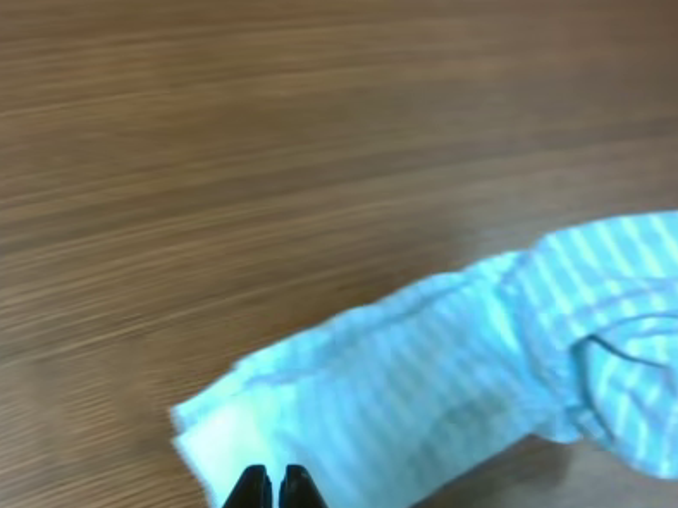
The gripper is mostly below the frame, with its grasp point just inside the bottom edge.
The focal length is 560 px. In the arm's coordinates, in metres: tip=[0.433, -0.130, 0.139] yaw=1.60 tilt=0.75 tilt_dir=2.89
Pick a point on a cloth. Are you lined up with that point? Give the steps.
Cloth: at (558, 343)
Going straight down, the gripper lands at: (188, 461)
Error right in the picture ≈ 0.141 m
Error up in the picture ≈ 0.048 m
Picture right, in the arm's axes = (cos(yaw), sin(yaw)) = (cos(1.60), sin(1.60)) = (-0.029, 1.000)
Picture up, in the arm's axes = (-sin(yaw), cos(yaw)) = (-1.000, -0.029)
Move = error right × picture right + error up × picture up = 0.141 × (-0.029, 1.000) + 0.048 × (-1.000, -0.029) = (-0.052, 0.140) m
Goal = tip + move = (0.433, -0.130) + (-0.052, 0.140) = (0.381, 0.010) m
Length of the move = √((-0.052)² + 0.140²) = 0.149 m
Lined up (within 0.02 m)? 0.149 ≥ 0.02, so no
